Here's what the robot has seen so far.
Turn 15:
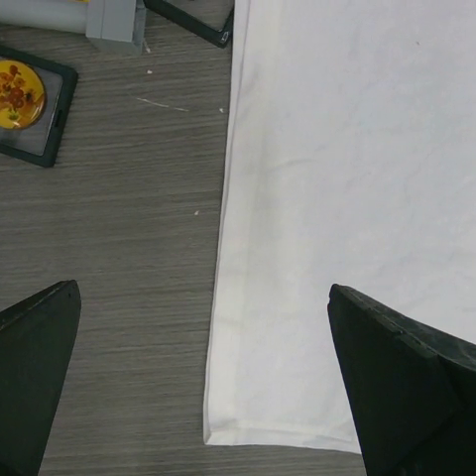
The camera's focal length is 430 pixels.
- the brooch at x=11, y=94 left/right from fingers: 12.8 cm left.
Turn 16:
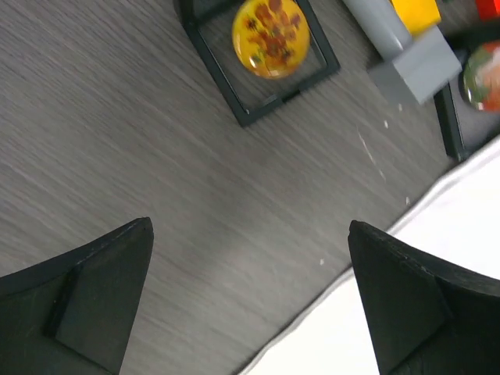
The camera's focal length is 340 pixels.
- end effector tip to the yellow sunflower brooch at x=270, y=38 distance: 10.8 cm.
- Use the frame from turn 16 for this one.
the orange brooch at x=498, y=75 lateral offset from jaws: 15.6 cm right.
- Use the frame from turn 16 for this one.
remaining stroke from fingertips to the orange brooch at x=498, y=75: 10.6 cm.
